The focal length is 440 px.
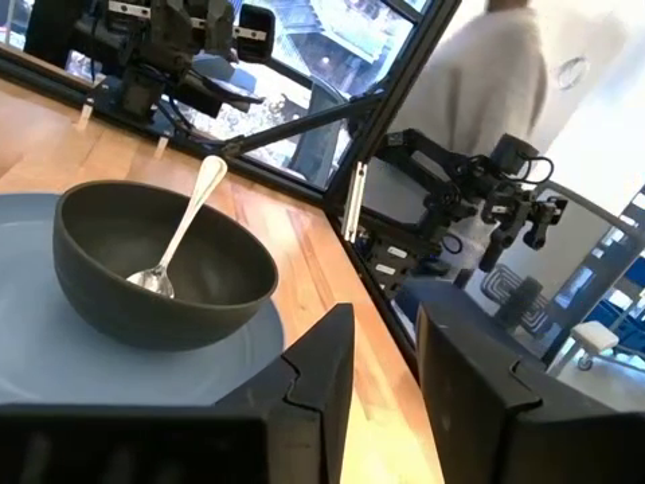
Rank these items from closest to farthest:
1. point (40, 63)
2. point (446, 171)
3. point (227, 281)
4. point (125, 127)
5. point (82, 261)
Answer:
point (82, 261), point (227, 281), point (125, 127), point (40, 63), point (446, 171)

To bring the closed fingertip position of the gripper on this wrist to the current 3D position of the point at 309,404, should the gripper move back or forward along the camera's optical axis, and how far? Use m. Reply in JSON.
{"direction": "back", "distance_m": 0.050}

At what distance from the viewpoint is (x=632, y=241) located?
141.7cm

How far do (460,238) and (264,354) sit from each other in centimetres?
69.0

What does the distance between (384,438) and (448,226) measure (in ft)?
2.07

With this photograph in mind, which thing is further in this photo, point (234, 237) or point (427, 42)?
point (427, 42)

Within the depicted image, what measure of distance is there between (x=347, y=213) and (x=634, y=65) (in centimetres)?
329.5

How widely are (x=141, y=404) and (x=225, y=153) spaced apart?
21.55 inches

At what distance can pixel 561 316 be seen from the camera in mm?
1544

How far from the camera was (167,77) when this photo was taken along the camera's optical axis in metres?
0.67

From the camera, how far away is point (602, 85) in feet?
10.01

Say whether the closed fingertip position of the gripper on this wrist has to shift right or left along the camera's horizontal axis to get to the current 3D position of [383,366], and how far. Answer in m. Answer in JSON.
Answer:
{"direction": "right", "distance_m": 0.048}

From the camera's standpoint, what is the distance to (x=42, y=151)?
1.628 ft

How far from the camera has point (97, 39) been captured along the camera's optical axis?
886 millimetres

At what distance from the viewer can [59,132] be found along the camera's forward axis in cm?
55.7

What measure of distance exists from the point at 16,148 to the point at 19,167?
43 millimetres

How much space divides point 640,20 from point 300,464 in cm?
392.7

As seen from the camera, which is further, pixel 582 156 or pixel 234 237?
pixel 582 156

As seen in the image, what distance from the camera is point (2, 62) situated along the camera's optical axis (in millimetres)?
625

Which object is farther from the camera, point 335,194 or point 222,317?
point 335,194

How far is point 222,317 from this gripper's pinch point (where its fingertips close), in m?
0.18

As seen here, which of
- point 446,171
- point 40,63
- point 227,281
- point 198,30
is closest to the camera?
point 227,281

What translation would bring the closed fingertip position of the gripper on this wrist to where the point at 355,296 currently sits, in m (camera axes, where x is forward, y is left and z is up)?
(0.461, -0.027, -0.051)

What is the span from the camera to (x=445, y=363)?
3.18 inches

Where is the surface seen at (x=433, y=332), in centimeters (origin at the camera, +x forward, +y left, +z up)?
(8.7, -2.3, -1.9)

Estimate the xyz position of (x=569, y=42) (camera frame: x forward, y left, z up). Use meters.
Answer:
(3.111, -1.830, 1.480)

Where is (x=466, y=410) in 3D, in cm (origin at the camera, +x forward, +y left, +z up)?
(7.1, -2.4, -2.8)
